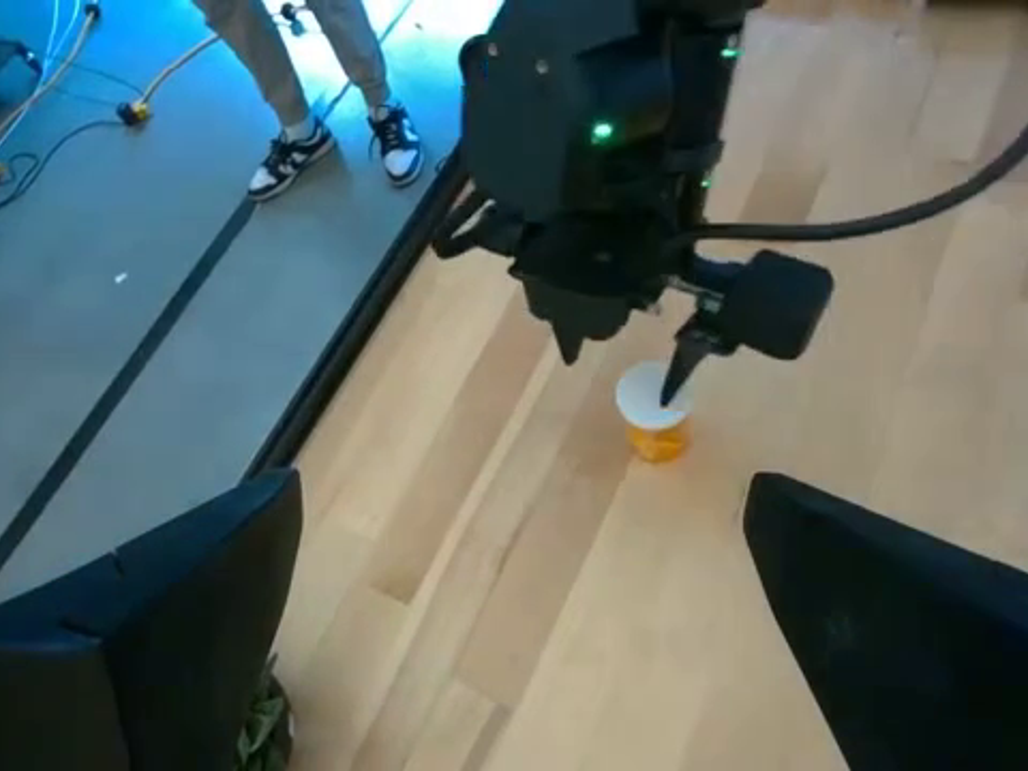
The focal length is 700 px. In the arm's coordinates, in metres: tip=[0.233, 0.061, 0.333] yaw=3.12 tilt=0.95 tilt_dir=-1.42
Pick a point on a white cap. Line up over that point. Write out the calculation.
White cap: pixel (652, 414)
Spot straight below the gripper: (625, 749)
Error right in the image ~ 0.040 m
Error up in the image ~ 0.172 m
Image right, in the arm's axes = (cos(yaw), sin(yaw)) = (cos(3.12), sin(3.12)) = (-1.000, 0.022)
Image up, in the arm's axes = (-sin(yaw), cos(yaw)) = (-0.022, -1.000)
Move = error right * image right + error up * image up = 0.040 * (-1.000, 0.022) + 0.172 * (-0.022, -1.000) = (-0.044, -0.171) m
New position = tip + move = (0.233, 0.061) + (-0.044, -0.171) = (0.189, -0.110) m
Length of the move = sqrt((-0.044)**2 + (-0.171)**2) = 0.177 m
Lined up before the move (within 0.02 m)? 0.177 >= 0.02, so no
